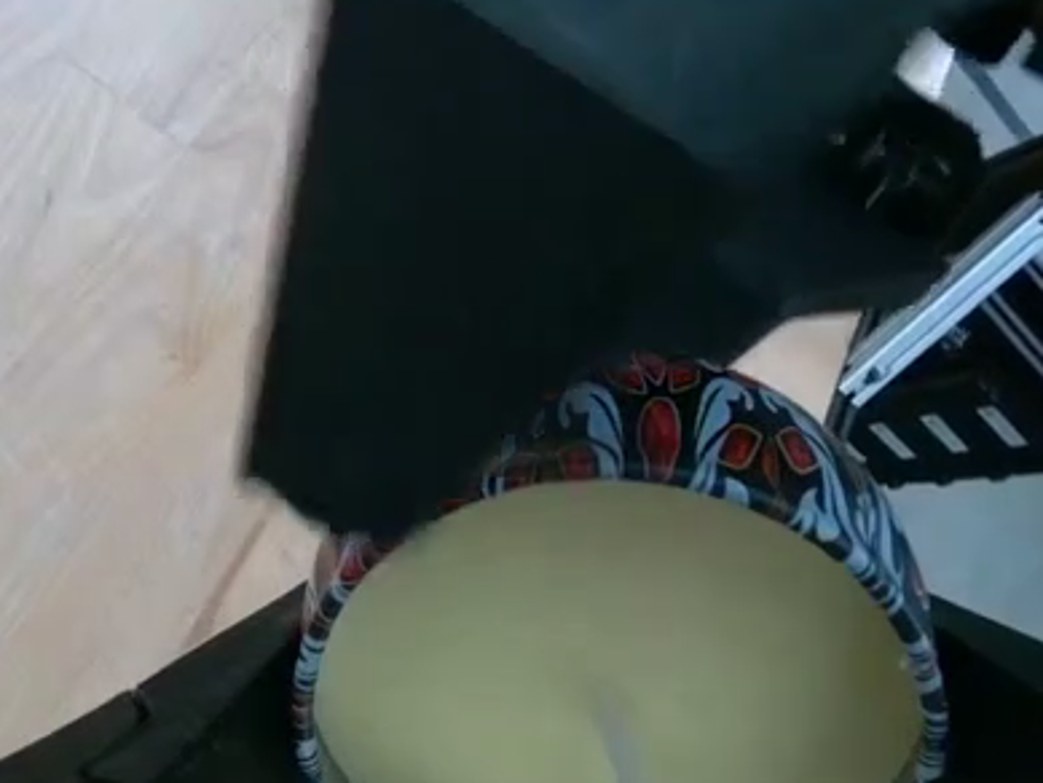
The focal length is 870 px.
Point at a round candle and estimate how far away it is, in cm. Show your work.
Location: (618, 709)
Edges: (317, 693), (912, 693)
Span in pixels = 912 - 317 = 595 px
Actual span ≈ 5.7 cm
Distance from the camera = focal length × actual span / span in pixels = 870 × 5.7 / 595 = 8.3 cm
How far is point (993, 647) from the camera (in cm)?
8.0
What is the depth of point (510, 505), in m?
0.075
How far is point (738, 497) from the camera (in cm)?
7.0
